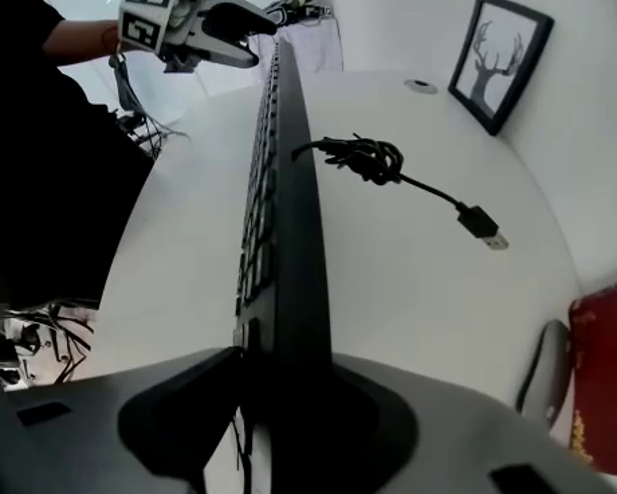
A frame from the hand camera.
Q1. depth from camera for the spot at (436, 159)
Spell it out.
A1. twenty-four centimetres

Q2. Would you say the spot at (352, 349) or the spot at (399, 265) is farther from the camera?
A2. the spot at (399, 265)

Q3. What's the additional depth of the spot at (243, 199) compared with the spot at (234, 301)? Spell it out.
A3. five centimetres

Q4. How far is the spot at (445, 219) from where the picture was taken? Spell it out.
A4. twenty centimetres

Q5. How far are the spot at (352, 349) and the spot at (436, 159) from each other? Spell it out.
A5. twenty-five centimetres

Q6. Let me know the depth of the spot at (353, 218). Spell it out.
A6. twenty-one centimetres

